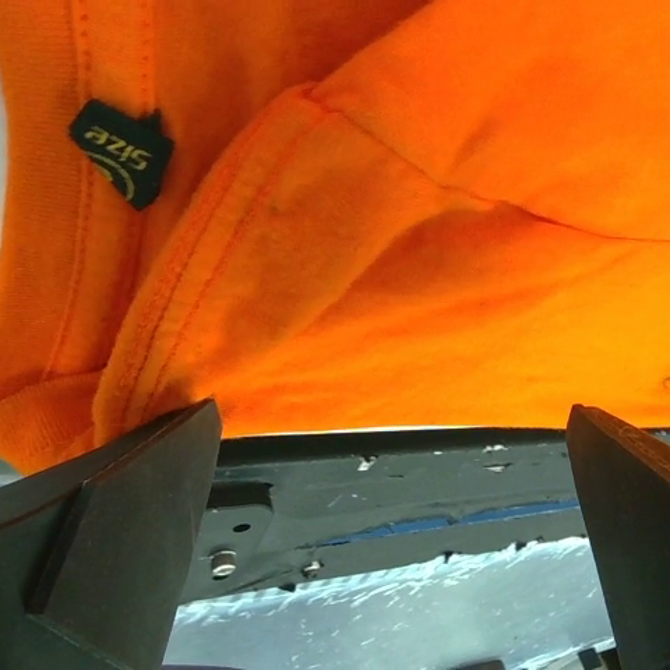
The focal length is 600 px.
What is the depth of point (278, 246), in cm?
12.2
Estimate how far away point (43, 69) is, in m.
0.09
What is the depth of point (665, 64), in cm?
12.6
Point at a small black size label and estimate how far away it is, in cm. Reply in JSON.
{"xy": [120, 151], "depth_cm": 9.9}
